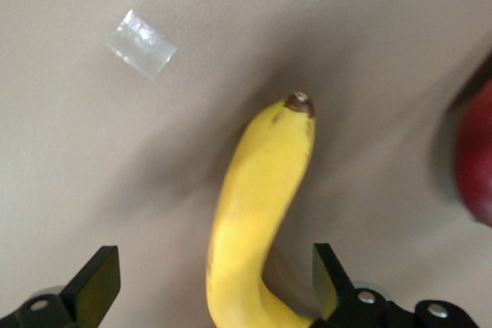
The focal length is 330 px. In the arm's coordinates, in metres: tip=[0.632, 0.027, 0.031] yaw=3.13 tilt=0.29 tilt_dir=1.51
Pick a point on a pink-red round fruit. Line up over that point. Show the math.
Pink-red round fruit: at (486, 166)
Spot straight below the gripper: (219, 239)
Offset right in the picture ≈ 0.127 m
Offset up in the picture ≈ 0.042 m
Picture right, in the arm's axes = (cos(yaw), sin(yaw)) = (cos(3.13), sin(3.13)) = (-1.000, 0.012)
Picture up, in the arm's axes = (-sin(yaw), cos(yaw)) = (-0.012, -1.000)
Move = offset right × picture right + offset up × picture up = 0.127 × (-1.000, 0.012) + 0.042 × (-0.012, -1.000) = (-0.128, -0.040) m
Target = tip + move = (0.632, 0.027) + (-0.128, -0.040) = (0.504, -0.013) m
Length of the move = √((-0.128)² + (-0.040)²) = 0.134 m
Lined up to begin with (within 0.02 m)? 0.134 ≥ 0.02, so no
